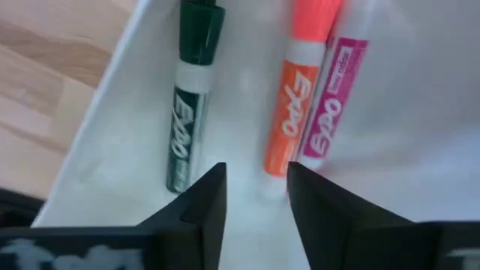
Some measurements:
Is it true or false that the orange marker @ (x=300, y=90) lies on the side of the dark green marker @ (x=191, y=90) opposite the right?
false
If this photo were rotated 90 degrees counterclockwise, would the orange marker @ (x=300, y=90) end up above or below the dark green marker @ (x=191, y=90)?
above
